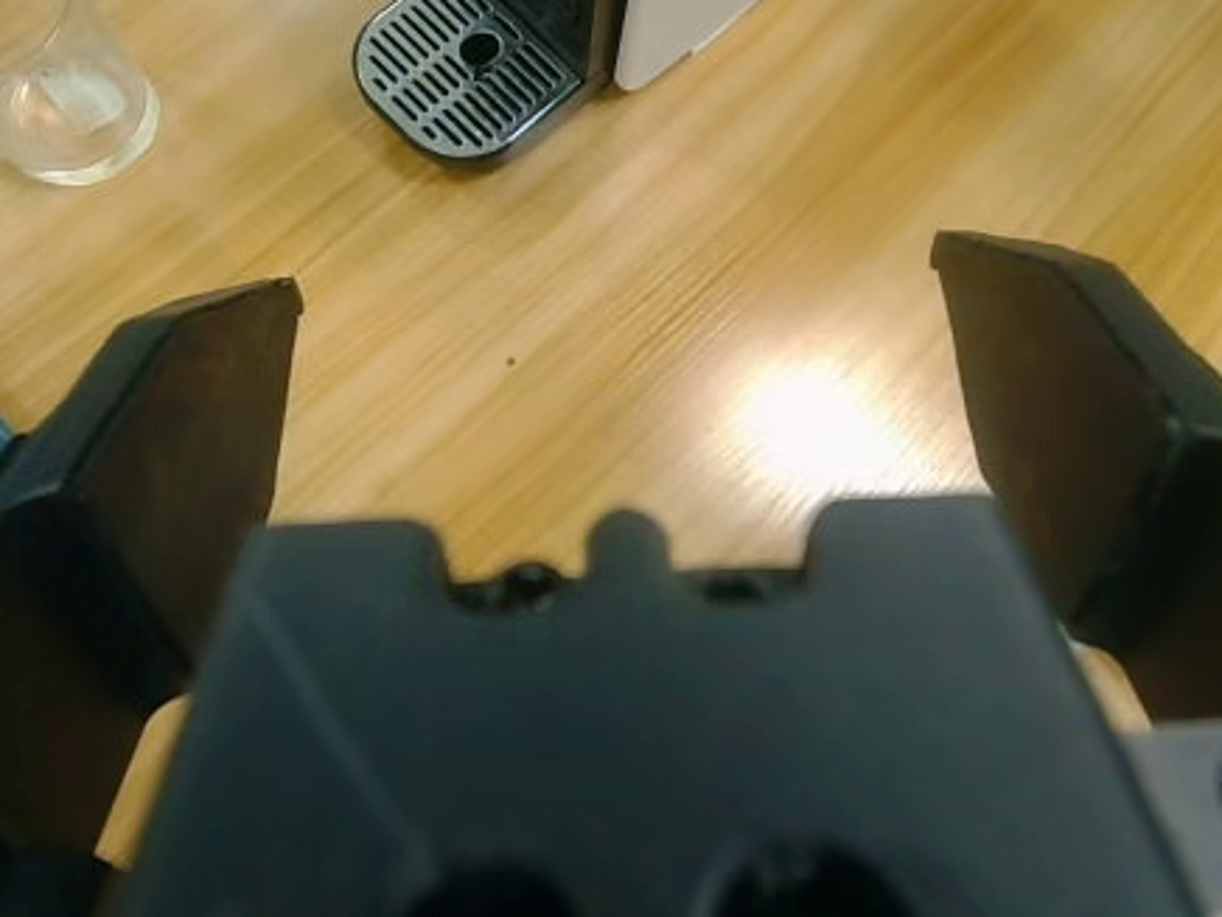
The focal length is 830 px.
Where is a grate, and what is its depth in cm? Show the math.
Position in the image: (449, 65)
Endpoints: (392, 6), (521, 135)
Size in the image = √((521 - 392)² + (135 - 6)²) = 182 px
Actual size ≈ 8.2 cm
Distance from the camera = focal length × actual size / size in the image = 830 × 8.2 / 182 = 37.4 cm
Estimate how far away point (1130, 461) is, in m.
0.078
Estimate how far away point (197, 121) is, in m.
0.370
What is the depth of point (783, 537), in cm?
35.0
